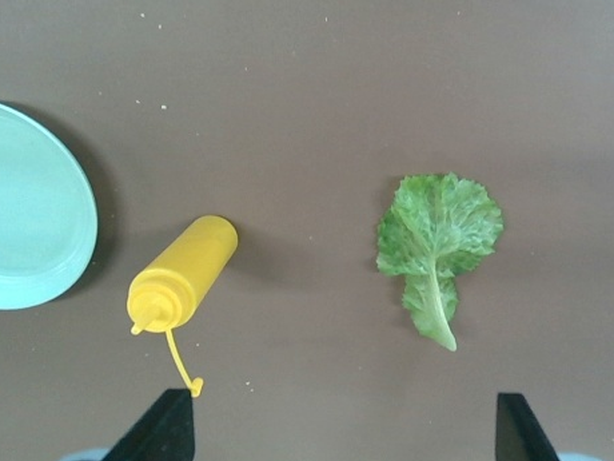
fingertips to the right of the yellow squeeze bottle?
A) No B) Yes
B) Yes

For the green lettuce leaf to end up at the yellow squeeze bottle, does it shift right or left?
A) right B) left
B) left

